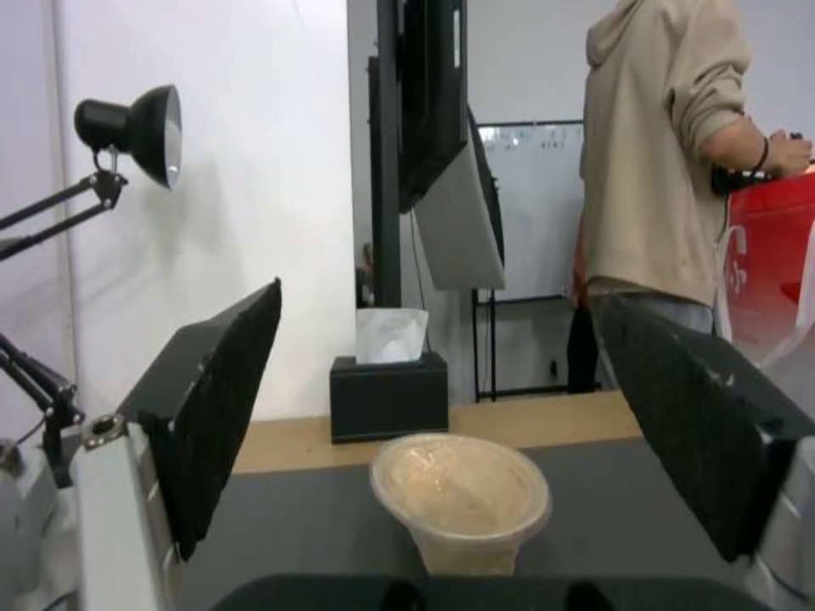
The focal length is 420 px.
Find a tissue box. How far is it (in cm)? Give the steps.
Pixel: (380, 401)
Endpoints: (330, 400), (446, 395)
Span in the image = √((446 − 330)² + (400 − 395)²) = 116 px
Real span ≈ 19.7 cm
Depth = focal length × real span ÷ span in the image = 420 × 19.7 ÷ 116 = 71.3 cm
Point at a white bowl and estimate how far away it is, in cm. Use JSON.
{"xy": [471, 499], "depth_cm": 43.7}
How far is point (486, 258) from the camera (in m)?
1.935
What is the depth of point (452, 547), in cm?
29.9
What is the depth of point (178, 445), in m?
0.077
